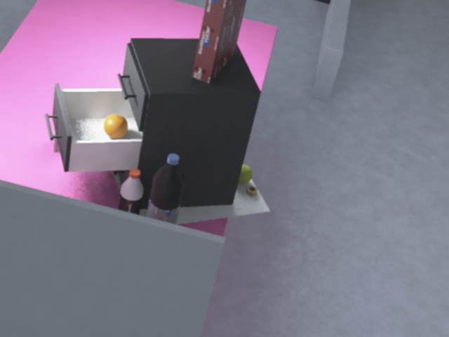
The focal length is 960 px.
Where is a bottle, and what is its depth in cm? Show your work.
Location: (167, 192)
Edges: (152, 184), (182, 190)
Size in pixels = √((182 − 152)² + (190 − 184)²) = 31 px
Real size ≈ 8.3 cm
Depth = focal length × real size / size in pixels = 960 × 8.3 / 31 = 257.0 cm
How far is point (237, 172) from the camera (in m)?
2.883
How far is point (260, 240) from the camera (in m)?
3.849
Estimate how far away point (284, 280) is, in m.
3.698
